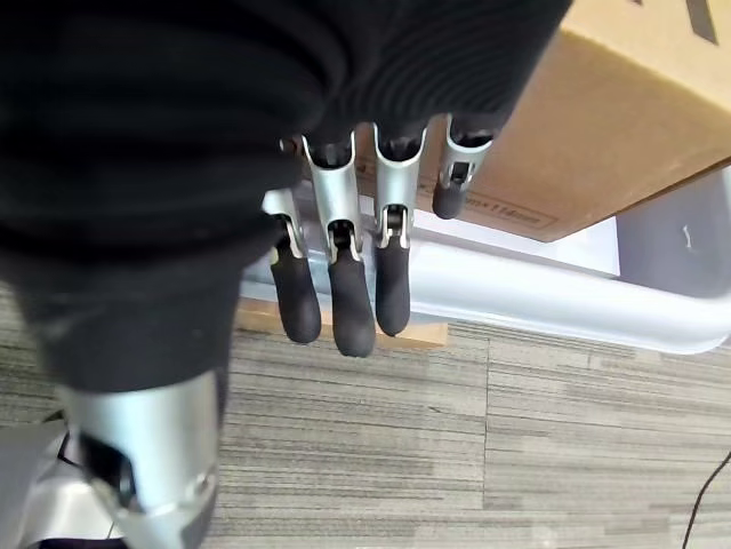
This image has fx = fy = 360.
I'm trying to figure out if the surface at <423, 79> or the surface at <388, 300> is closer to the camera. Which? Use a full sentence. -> For the surface at <423, 79> versus the surface at <388, 300>, closer to the camera is the surface at <423, 79>.
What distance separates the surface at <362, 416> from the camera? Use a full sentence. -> The z-distance from the camera to the surface at <362, 416> is 24.0 inches.
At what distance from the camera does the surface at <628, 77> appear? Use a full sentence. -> The distance from the camera to the surface at <628, 77> is 4.3 inches.
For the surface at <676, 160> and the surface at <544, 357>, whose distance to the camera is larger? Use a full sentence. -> Measured from the camera, the farther of the surface at <676, 160> and the surface at <544, 357> is the surface at <544, 357>.
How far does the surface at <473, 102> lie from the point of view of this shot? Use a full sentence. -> From the lens, the surface at <473, 102> is about 3.1 inches away.
